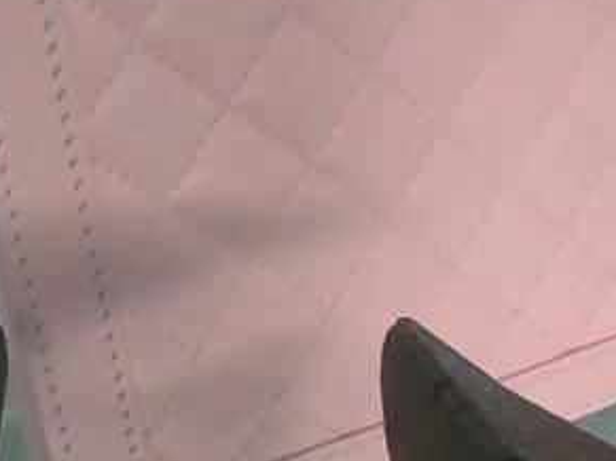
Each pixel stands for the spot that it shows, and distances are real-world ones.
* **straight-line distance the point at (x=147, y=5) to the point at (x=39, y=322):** 6.6 cm
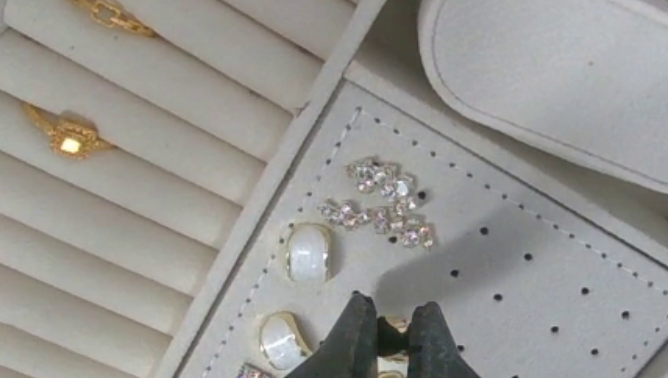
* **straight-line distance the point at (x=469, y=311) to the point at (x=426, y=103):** 5.1 cm
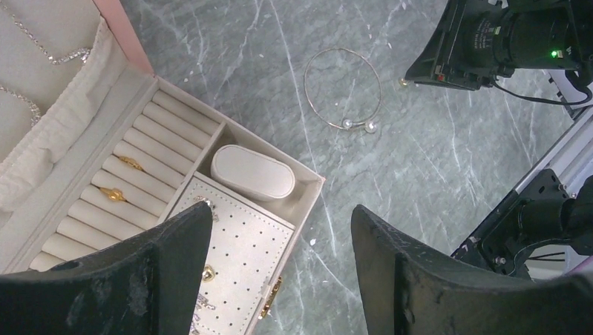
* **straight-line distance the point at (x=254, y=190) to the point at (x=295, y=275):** 13.5 cm
